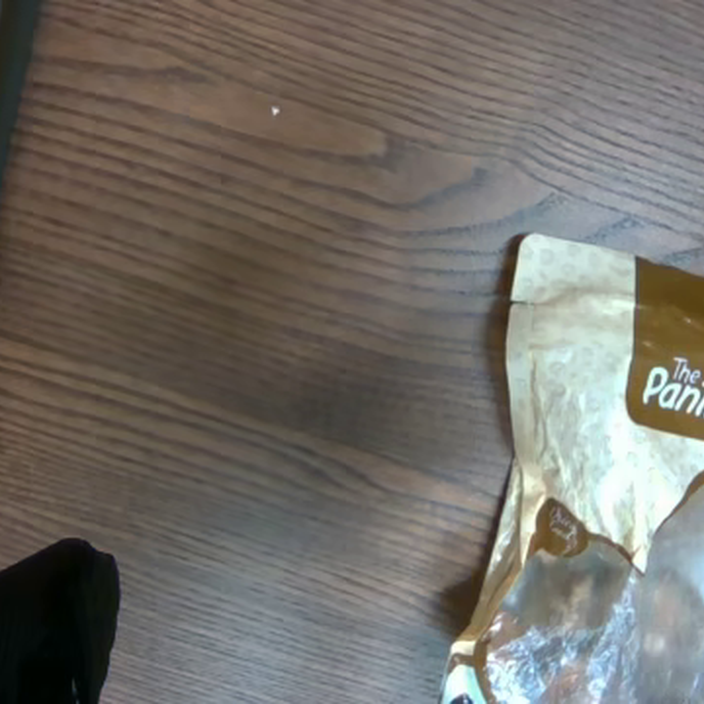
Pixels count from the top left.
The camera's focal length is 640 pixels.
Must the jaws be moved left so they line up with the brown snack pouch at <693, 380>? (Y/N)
N
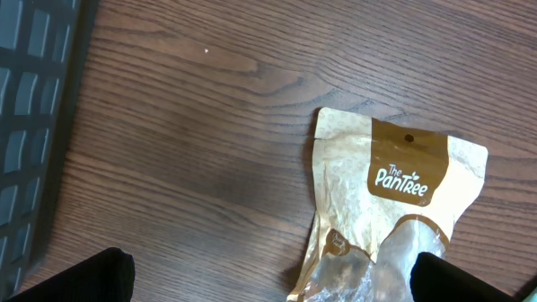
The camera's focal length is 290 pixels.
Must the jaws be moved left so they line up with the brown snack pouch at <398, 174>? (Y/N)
N
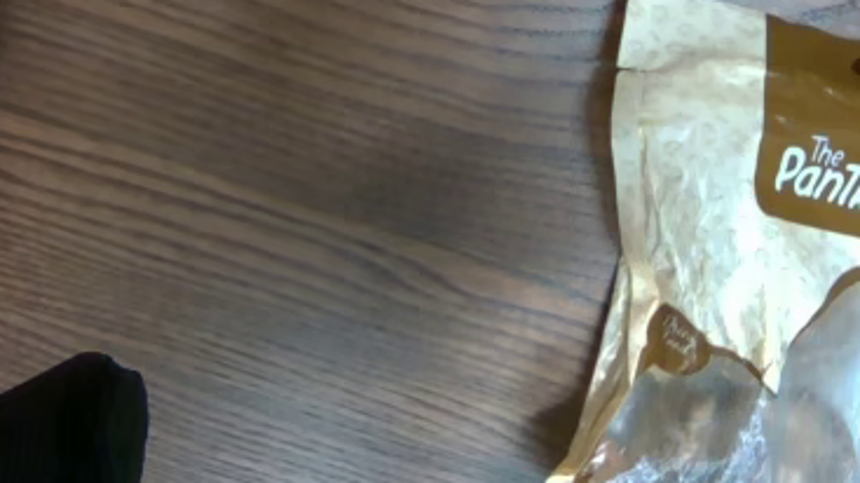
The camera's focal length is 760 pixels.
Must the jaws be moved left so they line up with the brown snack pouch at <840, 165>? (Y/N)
N
